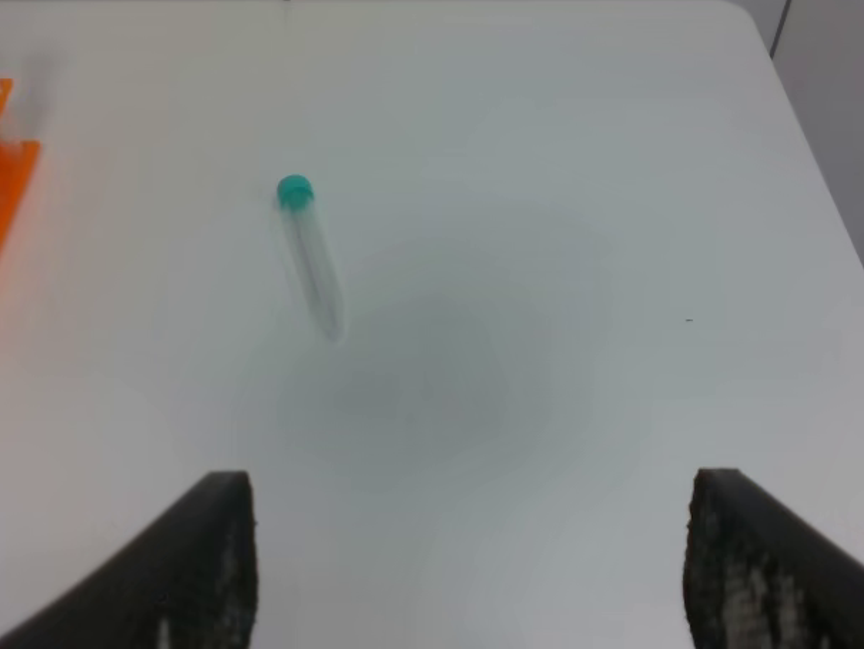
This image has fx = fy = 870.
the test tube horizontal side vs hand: left
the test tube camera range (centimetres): 49.5
